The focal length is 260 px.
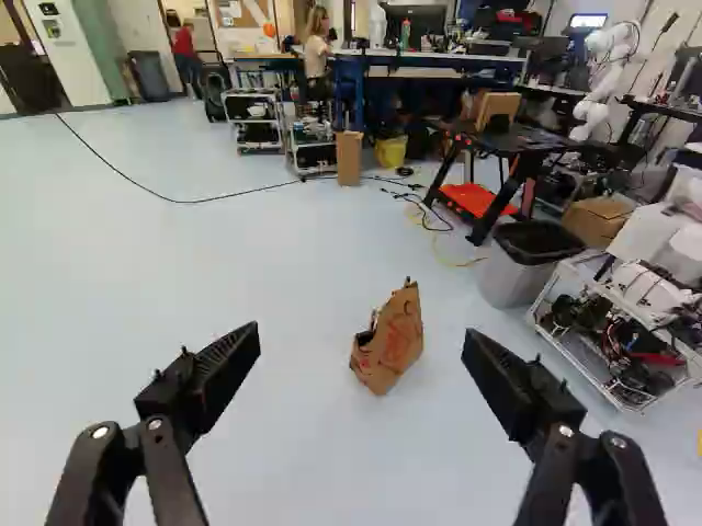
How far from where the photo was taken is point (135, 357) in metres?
1.092

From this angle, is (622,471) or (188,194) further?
(188,194)

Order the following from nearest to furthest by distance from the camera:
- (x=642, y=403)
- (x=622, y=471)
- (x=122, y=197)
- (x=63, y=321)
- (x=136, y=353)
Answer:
(x=622, y=471), (x=642, y=403), (x=136, y=353), (x=63, y=321), (x=122, y=197)

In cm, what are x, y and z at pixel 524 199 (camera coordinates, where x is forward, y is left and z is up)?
(172.9, -109.0, 48.5)

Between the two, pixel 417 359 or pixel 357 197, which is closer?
pixel 417 359

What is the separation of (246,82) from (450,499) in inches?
217.74

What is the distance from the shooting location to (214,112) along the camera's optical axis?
428.0 cm

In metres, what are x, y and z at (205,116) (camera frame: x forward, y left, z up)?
(4.634, 2.767, 2.794)

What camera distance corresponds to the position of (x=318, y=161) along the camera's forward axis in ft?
8.582

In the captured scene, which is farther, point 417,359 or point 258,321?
point 258,321

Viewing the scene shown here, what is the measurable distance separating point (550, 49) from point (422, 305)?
4.048m

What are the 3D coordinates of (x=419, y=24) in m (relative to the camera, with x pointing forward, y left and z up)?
(2.195, -0.502, 2.118)

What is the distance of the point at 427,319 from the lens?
1.286 meters

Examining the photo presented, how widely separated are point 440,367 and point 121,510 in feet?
3.686

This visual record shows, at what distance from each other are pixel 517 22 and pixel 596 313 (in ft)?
18.205

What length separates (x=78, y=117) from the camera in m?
4.630

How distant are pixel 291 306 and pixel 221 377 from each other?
124.1 centimetres

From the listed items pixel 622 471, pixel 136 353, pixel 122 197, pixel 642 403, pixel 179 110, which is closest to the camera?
pixel 622 471

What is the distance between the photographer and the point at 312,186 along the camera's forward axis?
2.462 metres

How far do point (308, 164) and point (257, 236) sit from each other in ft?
3.776

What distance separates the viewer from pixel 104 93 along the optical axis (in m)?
5.006

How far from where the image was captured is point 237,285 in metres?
1.439

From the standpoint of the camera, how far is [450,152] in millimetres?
2017
